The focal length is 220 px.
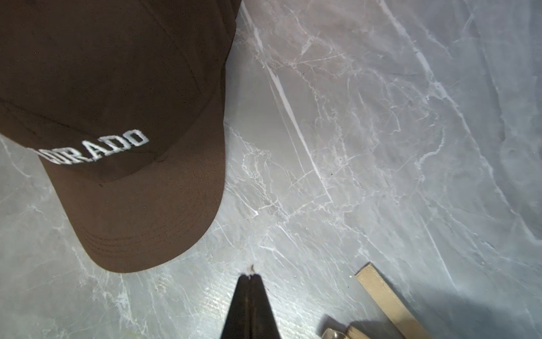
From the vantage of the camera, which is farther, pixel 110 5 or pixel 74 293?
pixel 74 293

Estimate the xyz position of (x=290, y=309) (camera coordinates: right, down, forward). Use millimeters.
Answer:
(17, 121, 206)

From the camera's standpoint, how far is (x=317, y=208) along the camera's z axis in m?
0.207

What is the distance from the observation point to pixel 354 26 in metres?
0.209

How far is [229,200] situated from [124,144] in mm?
100

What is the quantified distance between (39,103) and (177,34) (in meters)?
0.074

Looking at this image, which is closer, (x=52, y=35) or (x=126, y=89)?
(x=52, y=35)

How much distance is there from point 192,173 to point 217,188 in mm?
27

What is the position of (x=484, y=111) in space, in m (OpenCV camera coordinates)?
(0.191, -0.049, 0.214)

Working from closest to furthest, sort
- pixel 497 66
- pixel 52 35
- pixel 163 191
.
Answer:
pixel 52 35 < pixel 163 191 < pixel 497 66

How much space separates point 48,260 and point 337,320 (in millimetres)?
284

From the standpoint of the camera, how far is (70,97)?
0.314 feet

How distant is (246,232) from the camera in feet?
0.671

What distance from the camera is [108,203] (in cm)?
19.5

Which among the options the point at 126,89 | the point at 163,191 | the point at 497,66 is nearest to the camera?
the point at 126,89

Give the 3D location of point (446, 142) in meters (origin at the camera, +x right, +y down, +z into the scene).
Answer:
(0.158, -0.023, 0.213)

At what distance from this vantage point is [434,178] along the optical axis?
212 millimetres

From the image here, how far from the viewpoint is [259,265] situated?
0.205 metres

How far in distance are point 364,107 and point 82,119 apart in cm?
21.5

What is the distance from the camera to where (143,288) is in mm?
201

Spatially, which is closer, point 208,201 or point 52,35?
point 52,35

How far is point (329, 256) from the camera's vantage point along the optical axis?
20.8cm

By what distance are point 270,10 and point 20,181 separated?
0.295 metres
